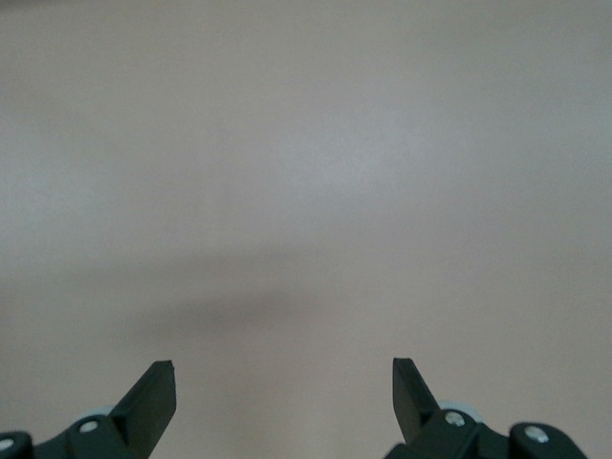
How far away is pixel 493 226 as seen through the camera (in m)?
0.633

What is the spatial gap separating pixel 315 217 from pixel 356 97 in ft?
0.695

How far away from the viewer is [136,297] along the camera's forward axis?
63.8 cm

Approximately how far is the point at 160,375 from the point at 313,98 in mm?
552

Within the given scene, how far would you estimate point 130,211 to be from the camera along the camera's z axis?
0.626 meters

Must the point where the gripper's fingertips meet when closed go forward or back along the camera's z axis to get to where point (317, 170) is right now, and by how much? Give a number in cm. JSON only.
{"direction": "forward", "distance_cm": 46.0}

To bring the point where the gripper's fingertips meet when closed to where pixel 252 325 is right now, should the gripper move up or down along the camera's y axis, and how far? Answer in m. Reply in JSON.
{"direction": "down", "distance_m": 0.105}

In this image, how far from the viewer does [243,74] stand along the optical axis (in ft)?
2.000

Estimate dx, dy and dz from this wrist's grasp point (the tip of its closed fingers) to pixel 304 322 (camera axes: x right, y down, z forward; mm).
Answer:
(4, 100, 481)

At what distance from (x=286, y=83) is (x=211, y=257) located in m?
0.318

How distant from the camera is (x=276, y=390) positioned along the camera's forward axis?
25.75 inches

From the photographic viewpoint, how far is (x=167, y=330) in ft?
2.109

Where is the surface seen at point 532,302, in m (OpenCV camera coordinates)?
(0.393, 0.126, 0.645)

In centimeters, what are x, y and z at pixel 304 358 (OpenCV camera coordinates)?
(-0.7, 22.4, 65.0)

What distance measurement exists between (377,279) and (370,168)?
0.624 feet

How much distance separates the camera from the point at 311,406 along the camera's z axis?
2.156 feet

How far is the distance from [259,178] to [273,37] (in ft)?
0.759

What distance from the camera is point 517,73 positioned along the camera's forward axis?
613mm

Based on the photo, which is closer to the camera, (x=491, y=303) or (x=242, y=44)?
(x=242, y=44)

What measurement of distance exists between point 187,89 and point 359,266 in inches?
16.25

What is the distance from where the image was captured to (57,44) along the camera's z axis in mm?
603

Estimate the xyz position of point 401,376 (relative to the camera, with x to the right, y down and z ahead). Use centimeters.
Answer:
(3.4, 5.3, 13.5)

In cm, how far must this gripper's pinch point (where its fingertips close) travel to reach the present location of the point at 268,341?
50.5
